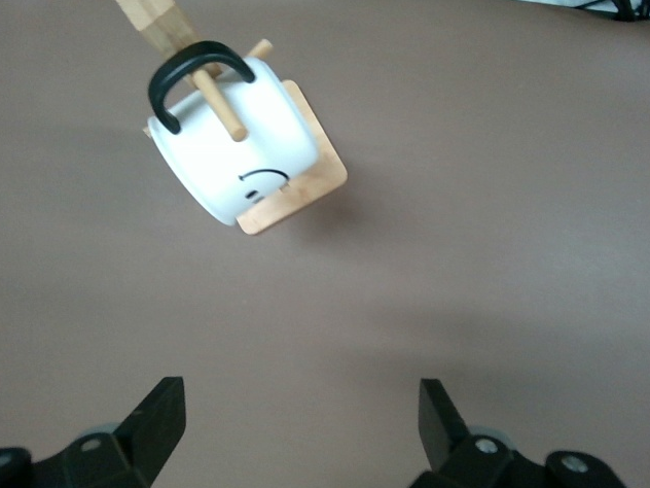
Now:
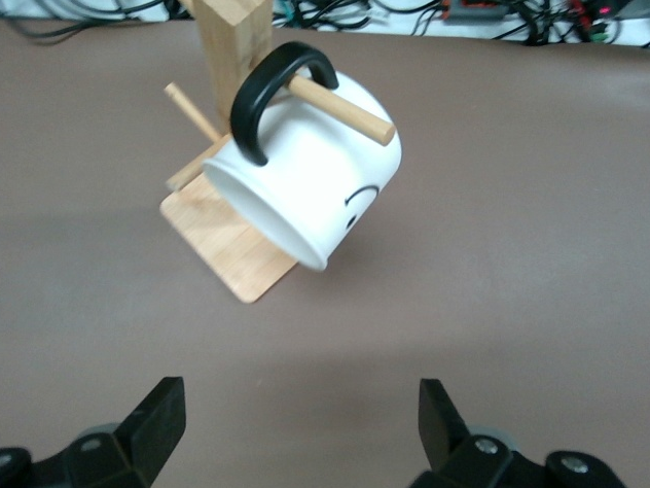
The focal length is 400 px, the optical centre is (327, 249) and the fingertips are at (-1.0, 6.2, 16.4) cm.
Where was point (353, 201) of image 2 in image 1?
[250, 179]
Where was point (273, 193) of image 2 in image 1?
[177, 160]
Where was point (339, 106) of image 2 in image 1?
[215, 104]
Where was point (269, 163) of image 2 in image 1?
[182, 133]
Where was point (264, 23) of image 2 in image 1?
[177, 25]
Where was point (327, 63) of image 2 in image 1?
[236, 60]
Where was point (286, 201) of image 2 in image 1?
[187, 167]
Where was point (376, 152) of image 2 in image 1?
[279, 141]
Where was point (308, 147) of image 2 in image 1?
[214, 127]
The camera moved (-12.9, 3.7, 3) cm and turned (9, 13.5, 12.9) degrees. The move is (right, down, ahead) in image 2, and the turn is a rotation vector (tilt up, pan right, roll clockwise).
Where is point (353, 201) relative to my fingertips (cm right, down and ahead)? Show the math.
Same point in image 1: (250, 179)
Lens distortion: small
With the camera's turn undone = (250, 179) rotated by (-9, -13.5, -12.9) degrees = (140, 271)
Disparity in x = 140 - 353 = -213 px
Pixels from centre = 140 - 327 = -187 px
Depth = (focal length × move right - pixels from centre × move ahead) / disparity = (400 × (-12.9) - (-187) × 3) / (-213) = (-5160 - (-561)) / (-213) = -4599 / (-213) = 21.6 cm
Right of the camera = (x - centre x) × depth / focal length = (353 - 327) × 21.6 / 400 = 1.4 cm
Down from the camera = (y - centre y) × depth / focal length = (201 - 249) × 21.6 / 400 = -2.6 cm
Offset = (right, down, depth) - fingertips = (1.4, -2.6, 21.6) - (-1.0, 6.2, 16.4) = (2.4, -8.8, 5.2) cm
If I closed now, would that point be between the fingertips? no
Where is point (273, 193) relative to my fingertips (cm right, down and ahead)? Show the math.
Same point in image 1: (177, 160)
Lens distortion: small
With the camera's turn undone = (177, 160) rotated by (-9, -13.5, -12.9) degrees = (49, 268)
Disparity in x = 49 - 273 = -224 px
Pixels from centre = 49 - 327 = -278 px
Depth = (focal length × move right - pixels from centre × move ahead) / disparity = (400 × (-12.9) - (-278) × 3) / (-224) = (-5160 - (-834)) / (-224) = -4326 / (-224) = 19.3 cm
Right of the camera = (x - centre x) × depth / focal length = (273 - 327) × 19.3 / 400 = -2.6 cm
Down from the camera = (y - centre y) × depth / focal length = (193 - 249) × 19.3 / 400 = -2.7 cm
Offset = (right, down, depth) - fingertips = (-2.6, -2.7, 19.3) - (-1.0, 6.2, 16.4) = (-1.6, -8.9, 2.9) cm
If I closed now, would that point be between the fingertips? no
